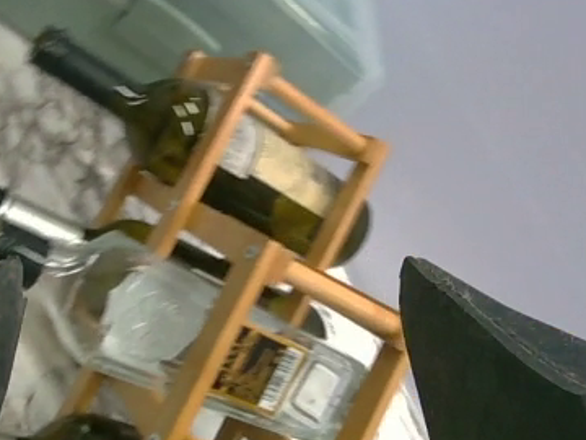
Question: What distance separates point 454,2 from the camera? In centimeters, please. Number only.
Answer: 73

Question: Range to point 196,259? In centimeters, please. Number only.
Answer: 41

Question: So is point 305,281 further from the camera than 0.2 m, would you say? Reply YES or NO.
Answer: YES

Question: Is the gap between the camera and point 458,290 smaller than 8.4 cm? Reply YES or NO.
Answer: NO

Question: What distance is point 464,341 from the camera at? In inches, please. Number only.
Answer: 4

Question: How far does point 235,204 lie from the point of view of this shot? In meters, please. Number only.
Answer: 0.47

